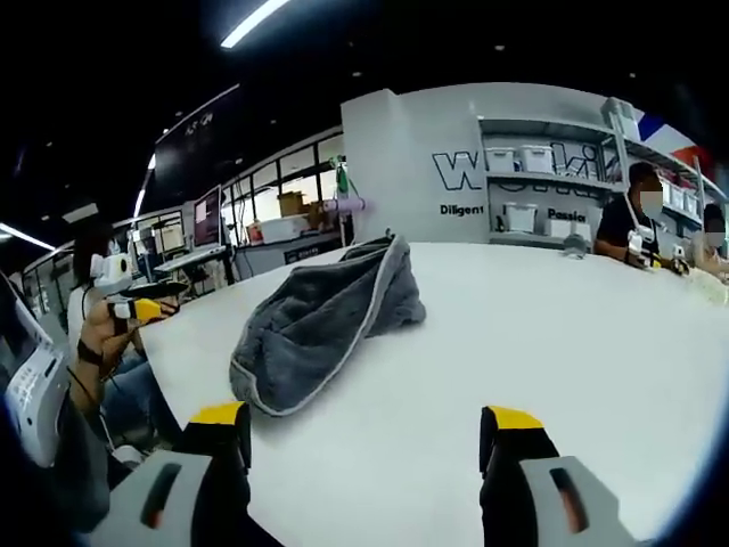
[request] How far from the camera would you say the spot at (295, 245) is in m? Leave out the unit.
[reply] 2.38
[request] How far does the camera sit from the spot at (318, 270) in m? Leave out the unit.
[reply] 0.35
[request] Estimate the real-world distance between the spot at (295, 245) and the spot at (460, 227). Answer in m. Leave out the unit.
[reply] 1.98
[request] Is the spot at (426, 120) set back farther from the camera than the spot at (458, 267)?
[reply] Yes.
